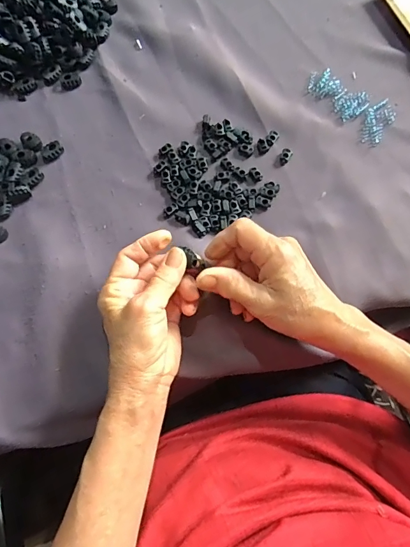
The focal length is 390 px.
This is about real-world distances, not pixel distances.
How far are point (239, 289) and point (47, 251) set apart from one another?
0.188 m

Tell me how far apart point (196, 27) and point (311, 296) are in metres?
0.345

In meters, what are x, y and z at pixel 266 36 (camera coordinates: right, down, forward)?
(0.071, -0.276, 0.429)

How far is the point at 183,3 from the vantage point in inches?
17.44

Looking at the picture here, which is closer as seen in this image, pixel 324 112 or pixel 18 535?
pixel 18 535

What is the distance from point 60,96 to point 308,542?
45.8cm

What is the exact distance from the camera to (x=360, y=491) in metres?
0.299

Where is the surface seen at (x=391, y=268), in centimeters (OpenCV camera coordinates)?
(16.8, -0.5, 34.3)

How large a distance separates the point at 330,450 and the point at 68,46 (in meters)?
0.478

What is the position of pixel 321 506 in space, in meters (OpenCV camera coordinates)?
(0.082, 0.164, 0.280)

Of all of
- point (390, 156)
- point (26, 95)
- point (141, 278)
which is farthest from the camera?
point (26, 95)

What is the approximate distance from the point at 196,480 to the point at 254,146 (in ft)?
0.995

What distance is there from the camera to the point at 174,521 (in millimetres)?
298

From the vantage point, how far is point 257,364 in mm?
347

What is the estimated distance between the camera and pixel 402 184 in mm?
365

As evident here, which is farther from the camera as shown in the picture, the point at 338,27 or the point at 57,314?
the point at 338,27

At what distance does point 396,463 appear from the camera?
33.7 centimetres

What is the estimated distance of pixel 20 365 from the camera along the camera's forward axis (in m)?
0.339

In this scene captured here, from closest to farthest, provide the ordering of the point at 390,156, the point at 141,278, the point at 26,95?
the point at 141,278, the point at 390,156, the point at 26,95

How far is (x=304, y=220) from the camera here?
1.175 ft

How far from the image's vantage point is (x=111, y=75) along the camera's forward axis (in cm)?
41.8

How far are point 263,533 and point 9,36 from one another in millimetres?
514

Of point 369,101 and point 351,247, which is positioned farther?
point 369,101
